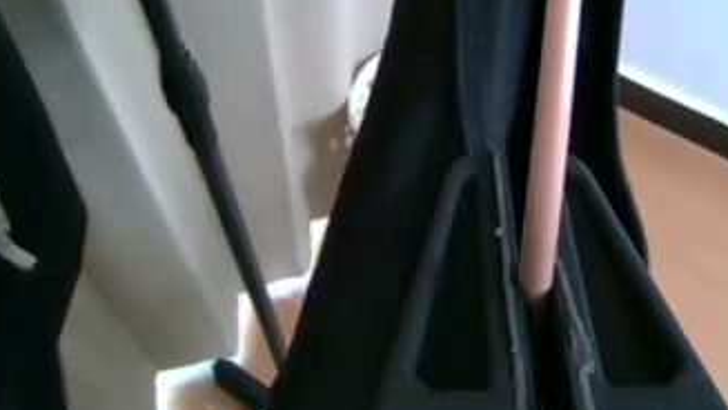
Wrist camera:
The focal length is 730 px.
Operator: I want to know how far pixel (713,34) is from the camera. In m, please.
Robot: The camera is 1.39m from pixel (713,34).
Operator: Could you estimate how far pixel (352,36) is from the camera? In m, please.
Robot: It's roughly 1.13m from the lens.
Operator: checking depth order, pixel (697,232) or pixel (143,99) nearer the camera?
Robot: Pixel (143,99) is closer.
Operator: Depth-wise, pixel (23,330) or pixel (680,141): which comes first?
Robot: Pixel (23,330) is in front.
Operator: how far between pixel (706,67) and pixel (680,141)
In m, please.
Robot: My estimate is 0.20m.
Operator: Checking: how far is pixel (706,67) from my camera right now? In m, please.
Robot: 1.45m from the camera.
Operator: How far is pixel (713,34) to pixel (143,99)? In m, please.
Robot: roughly 1.12m
